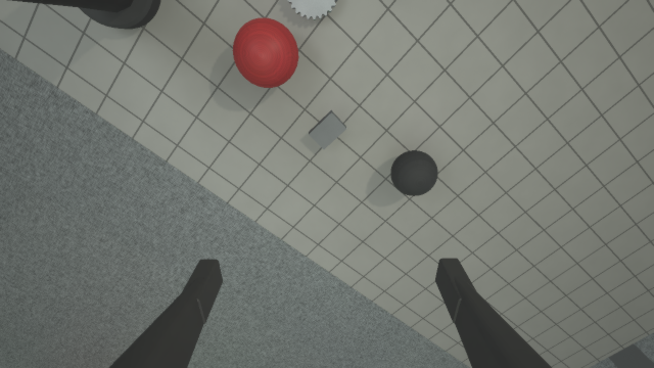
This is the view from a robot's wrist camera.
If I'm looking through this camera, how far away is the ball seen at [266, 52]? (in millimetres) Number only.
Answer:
283
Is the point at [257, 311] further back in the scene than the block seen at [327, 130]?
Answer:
Yes
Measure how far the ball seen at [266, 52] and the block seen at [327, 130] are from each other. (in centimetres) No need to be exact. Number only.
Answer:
12
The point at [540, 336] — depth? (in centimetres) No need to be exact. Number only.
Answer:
54
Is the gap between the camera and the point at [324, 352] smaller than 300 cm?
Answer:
Yes
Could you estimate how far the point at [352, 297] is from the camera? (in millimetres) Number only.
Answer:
1541
